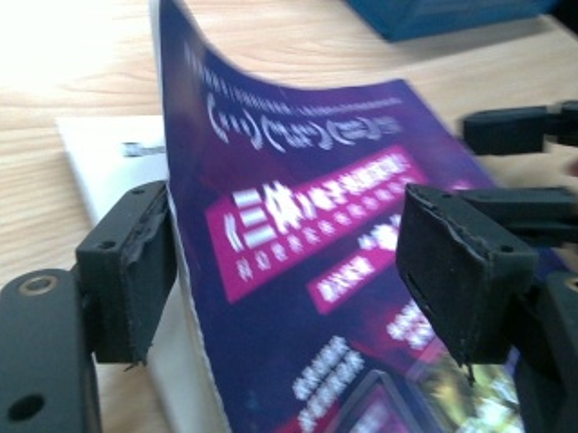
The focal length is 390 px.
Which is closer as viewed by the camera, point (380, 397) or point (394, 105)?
point (380, 397)

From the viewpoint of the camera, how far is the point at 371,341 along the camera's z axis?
0.130m

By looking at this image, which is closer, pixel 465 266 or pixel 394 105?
pixel 465 266

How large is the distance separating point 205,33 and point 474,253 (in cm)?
18.2

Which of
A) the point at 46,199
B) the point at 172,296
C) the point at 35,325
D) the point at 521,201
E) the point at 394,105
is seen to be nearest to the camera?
the point at 35,325

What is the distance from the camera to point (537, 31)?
38.1cm

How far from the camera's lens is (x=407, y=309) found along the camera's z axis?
14.2 cm

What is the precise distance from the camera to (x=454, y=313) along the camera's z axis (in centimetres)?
8.3

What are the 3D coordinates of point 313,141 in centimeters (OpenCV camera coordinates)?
(1.0, -3.3, 17.3)

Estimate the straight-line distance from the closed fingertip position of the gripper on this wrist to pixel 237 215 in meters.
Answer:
0.029

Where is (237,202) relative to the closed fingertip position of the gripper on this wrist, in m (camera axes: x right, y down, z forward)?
(-0.016, 0.000, 0.027)

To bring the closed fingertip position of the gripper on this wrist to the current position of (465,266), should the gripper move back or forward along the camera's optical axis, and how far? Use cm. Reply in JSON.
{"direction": "back", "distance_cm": 2.9}

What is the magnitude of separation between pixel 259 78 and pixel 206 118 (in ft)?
0.167

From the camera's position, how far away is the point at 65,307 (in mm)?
63

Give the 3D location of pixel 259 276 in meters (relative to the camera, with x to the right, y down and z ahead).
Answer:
(-0.010, 0.019, 0.123)

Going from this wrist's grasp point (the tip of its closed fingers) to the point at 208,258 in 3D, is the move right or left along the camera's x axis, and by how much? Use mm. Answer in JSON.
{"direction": "left", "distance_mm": 21}

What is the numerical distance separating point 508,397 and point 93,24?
22.9cm

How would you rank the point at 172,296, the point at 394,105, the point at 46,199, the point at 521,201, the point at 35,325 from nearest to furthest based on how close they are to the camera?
the point at 35,325, the point at 172,296, the point at 46,199, the point at 521,201, the point at 394,105

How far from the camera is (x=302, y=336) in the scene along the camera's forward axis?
119 millimetres

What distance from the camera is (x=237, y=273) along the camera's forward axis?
0.119 m

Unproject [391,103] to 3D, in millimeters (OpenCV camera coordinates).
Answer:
(54, -60, 211)

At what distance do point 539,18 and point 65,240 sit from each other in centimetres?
47.2

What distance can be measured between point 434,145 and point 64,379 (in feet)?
0.642

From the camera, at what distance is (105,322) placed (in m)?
0.072

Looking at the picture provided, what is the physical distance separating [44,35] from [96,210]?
95mm

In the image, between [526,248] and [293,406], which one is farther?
[293,406]

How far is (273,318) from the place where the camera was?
0.117 metres
